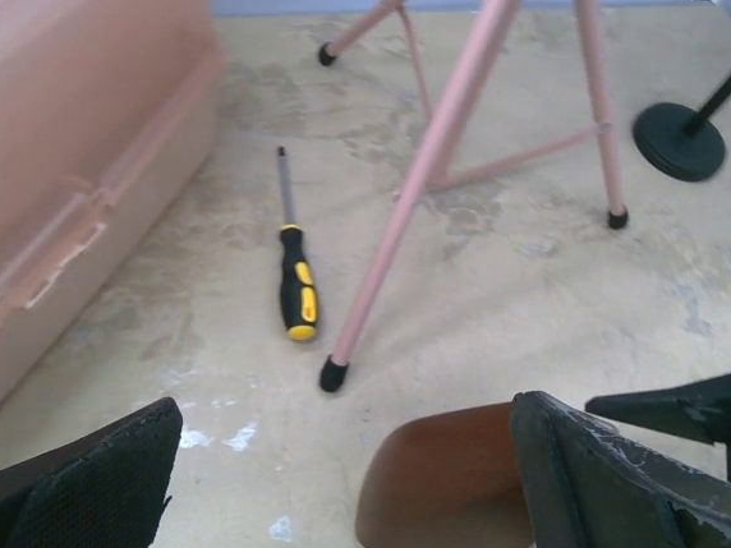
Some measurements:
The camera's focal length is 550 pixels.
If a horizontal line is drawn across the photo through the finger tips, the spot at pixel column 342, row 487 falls below it.
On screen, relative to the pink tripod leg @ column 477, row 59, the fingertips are lower.
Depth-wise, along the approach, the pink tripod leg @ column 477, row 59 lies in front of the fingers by 23.3 cm.
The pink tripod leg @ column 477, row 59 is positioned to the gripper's right.
